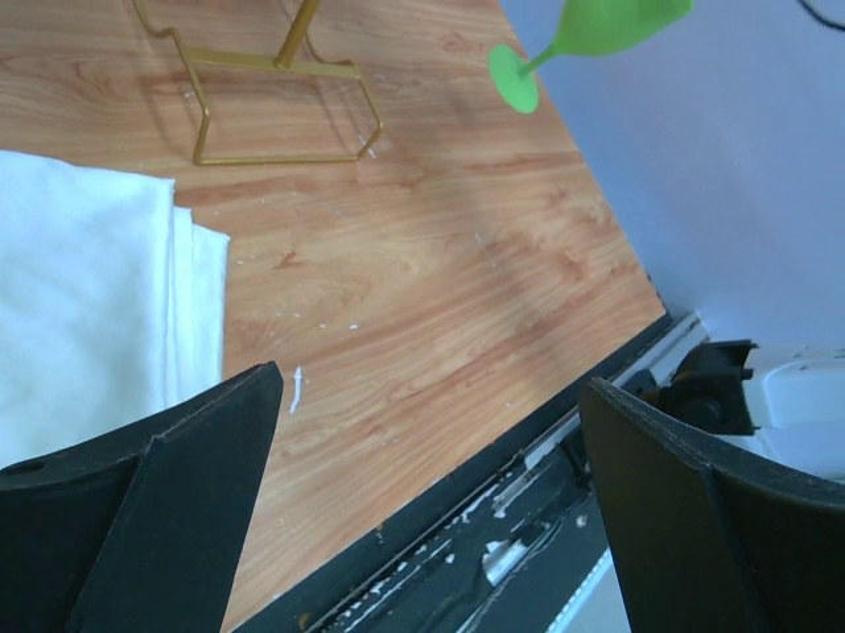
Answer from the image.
Compute the lateral displacement of the white cloth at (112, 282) from the center of the fingertips.
(a) left by 19 cm (b) right by 19 cm
Answer:
a
How far is it, along the gripper's heading, from the fingertips to the white cloth?
(a) 12 cm (b) 32 cm (c) 20 cm
Answer:
a
